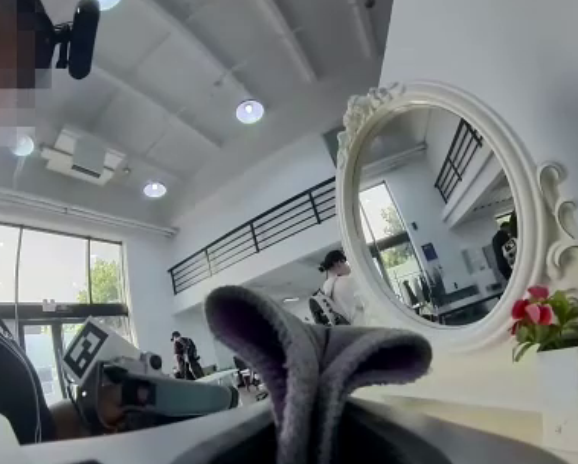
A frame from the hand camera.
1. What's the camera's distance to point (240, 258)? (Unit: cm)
519.3 centimeters.
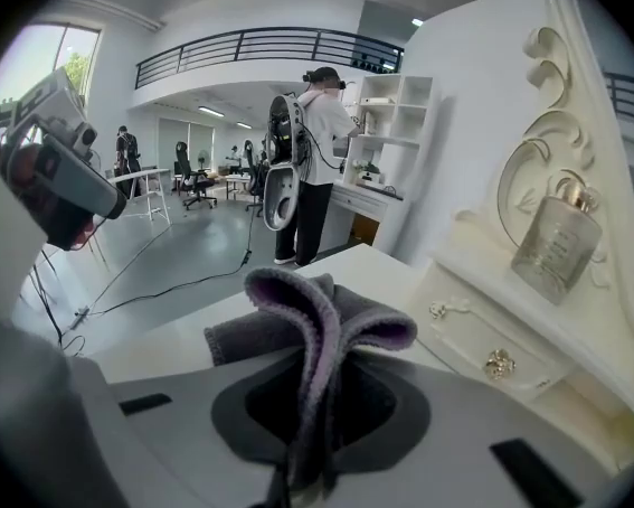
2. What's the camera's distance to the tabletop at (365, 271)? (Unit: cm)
23.4 centimeters.
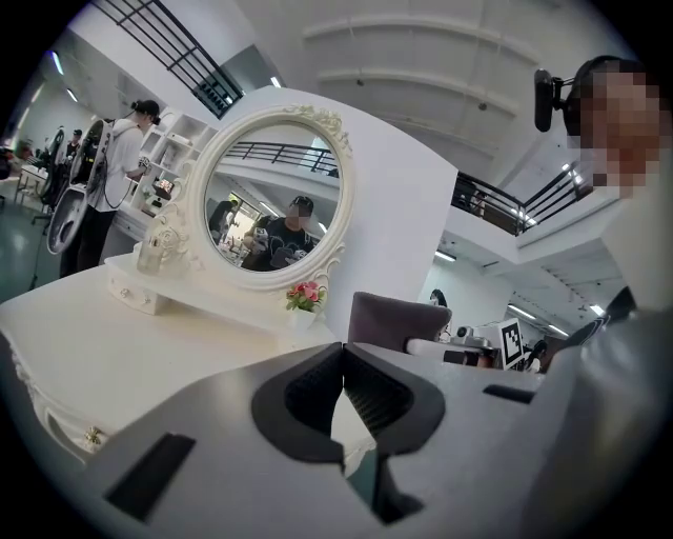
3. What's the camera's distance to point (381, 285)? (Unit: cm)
73.2 centimeters.
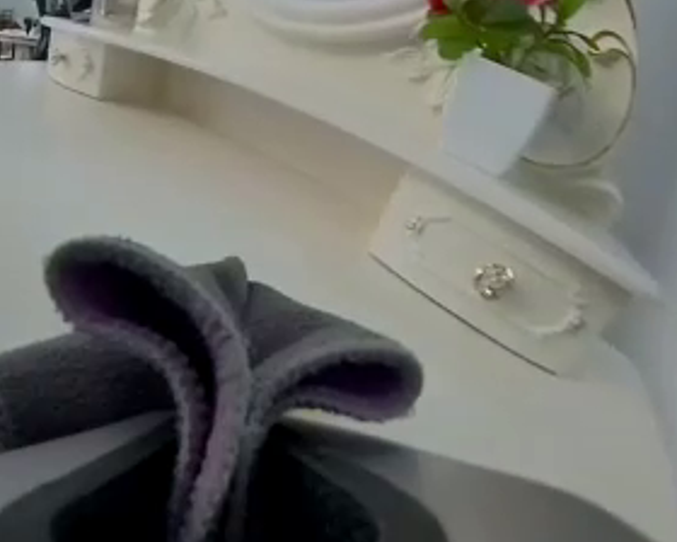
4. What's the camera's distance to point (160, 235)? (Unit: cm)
20.5 centimeters.
